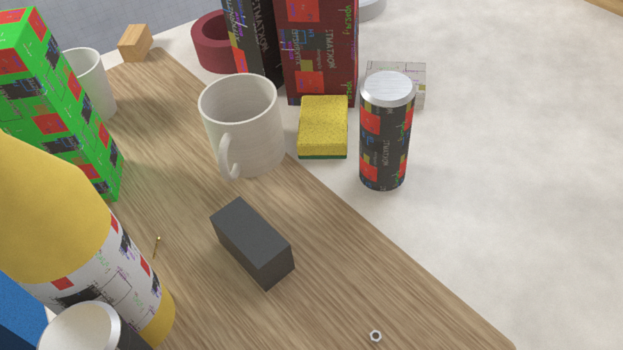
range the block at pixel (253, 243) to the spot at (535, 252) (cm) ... 28.0
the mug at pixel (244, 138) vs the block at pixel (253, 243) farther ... mug
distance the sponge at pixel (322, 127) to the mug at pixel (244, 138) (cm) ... 10.7
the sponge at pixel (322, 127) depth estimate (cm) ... 54.6
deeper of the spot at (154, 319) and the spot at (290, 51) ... spot at (290, 51)
